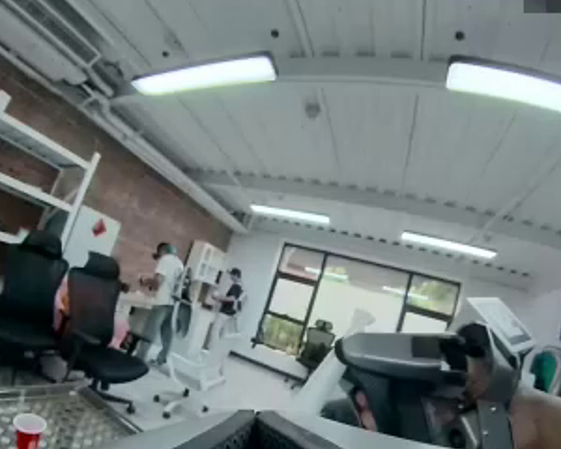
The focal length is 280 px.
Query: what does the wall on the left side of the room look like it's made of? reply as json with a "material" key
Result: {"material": "brick"}
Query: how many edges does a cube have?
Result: twelve edges
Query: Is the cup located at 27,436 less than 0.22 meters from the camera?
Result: Nope
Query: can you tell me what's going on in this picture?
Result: it's a tilted wide-angle view of a bright workshop or office-like room with people standing in the back near a brick wall, black office chairs on the left, large windows at the far end and some grey and black equipment close to the camera on the right.
